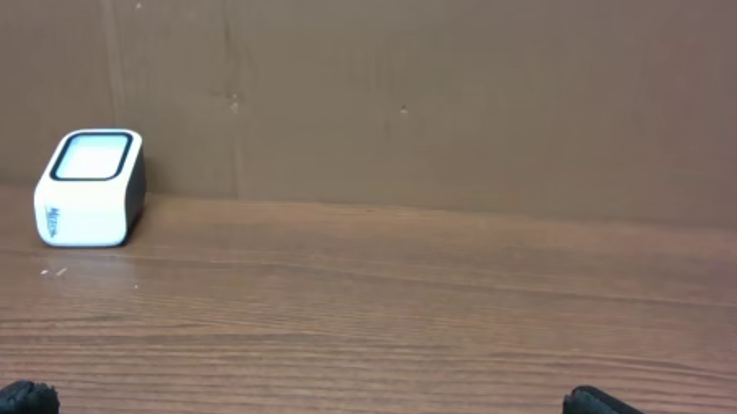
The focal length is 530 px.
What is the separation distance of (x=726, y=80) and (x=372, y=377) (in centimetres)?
47.3

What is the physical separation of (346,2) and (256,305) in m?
0.321

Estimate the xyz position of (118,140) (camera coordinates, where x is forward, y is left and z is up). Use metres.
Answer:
(0.548, 0.271, 0.072)

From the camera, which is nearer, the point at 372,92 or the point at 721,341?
the point at 721,341

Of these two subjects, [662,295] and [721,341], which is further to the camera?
[662,295]

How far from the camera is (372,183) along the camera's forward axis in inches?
24.69

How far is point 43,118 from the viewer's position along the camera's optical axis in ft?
1.998

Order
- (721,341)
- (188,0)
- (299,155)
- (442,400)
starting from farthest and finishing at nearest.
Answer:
(299,155) > (188,0) > (721,341) > (442,400)

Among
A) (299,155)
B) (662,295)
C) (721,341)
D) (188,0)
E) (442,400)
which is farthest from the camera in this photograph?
(299,155)

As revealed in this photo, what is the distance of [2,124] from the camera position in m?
0.615

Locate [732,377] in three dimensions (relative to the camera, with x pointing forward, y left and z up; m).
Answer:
(0.397, -0.256, -0.121)

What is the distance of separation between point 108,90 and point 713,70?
2.112 ft

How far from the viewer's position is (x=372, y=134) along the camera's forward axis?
0.603 meters

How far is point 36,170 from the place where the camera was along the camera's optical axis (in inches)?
25.12

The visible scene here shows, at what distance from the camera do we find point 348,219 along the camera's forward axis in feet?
1.965

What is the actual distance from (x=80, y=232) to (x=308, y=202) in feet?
0.844

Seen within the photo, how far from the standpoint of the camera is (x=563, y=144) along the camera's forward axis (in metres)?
0.601

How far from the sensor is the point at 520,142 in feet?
1.974

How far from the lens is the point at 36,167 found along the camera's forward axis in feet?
2.086

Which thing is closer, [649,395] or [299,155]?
[649,395]

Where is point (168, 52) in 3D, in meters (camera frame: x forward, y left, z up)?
(0.572, 0.223, 0.172)

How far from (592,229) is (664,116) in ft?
0.443

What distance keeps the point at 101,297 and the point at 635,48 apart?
559 millimetres
